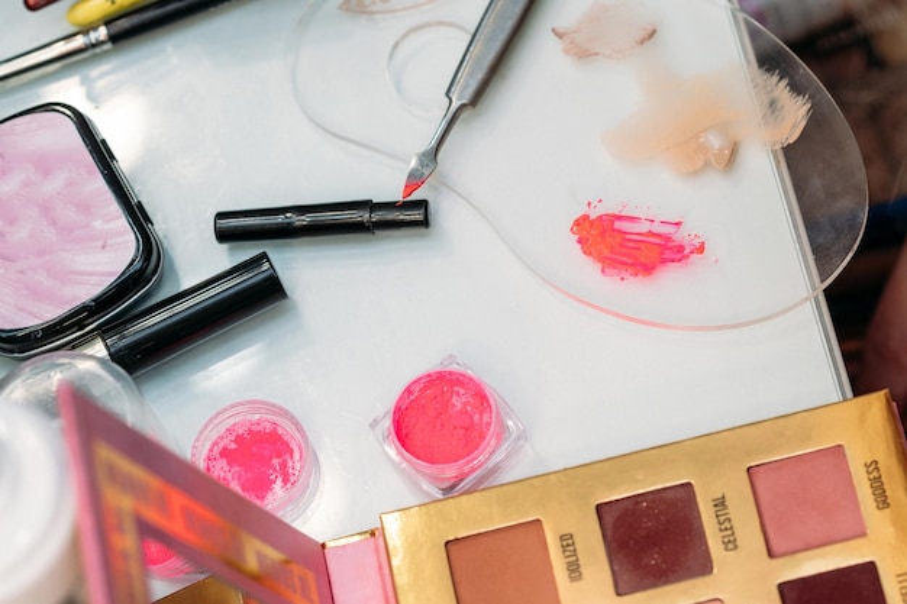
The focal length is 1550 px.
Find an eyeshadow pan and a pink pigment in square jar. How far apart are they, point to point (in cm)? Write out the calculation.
Eyeshadow pan: at (654, 539), depth ≈ 39.5 cm
Pink pigment in square jar: at (449, 430), depth ≈ 41.0 cm
Offset in the image plane ≈ 5.8 cm
Depth offset = 41.0 - 39.5 = 1.5 cm
Straight-line distance = √(offset in the image plane² + depth offset²) = √(5.8² + 1.5²) = 6.0 cm
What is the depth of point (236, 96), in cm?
44.2
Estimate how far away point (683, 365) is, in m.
0.411
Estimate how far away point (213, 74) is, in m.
0.444
